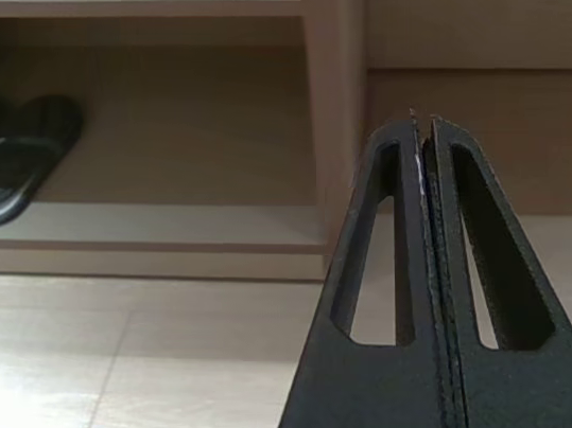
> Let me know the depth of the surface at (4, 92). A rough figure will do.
123 centimeters, roughly.
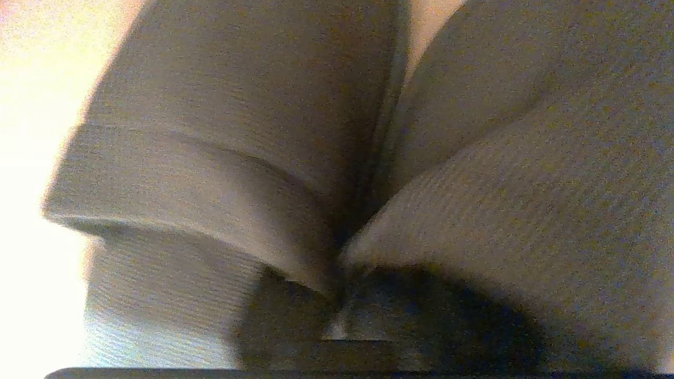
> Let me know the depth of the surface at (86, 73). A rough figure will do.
17 centimeters, roughly.
